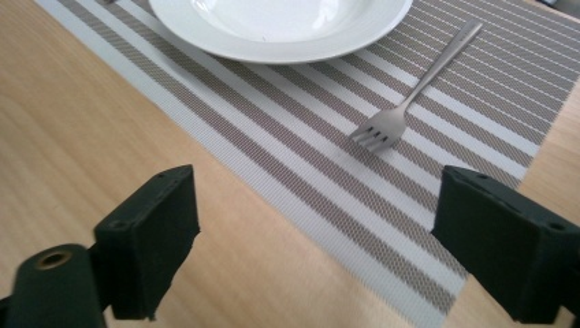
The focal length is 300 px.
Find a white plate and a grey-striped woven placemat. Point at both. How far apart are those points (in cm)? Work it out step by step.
White plate: at (255, 30), depth ≈ 24.5 cm
Grey-striped woven placemat: at (272, 116), depth ≈ 21.2 cm
Difference in the image plane ≈ 7.8 cm
Depth difference = 24.5 − 21.2 = 3.3 cm
Total distance = √(difference in the image plane² + depth difference²) = √(7.8² + 3.3²) = 8.5 cm
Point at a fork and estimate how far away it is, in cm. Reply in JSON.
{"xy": [380, 130], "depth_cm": 19.0}
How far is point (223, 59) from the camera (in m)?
0.238
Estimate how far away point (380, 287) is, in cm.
16.1
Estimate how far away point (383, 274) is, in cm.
16.4
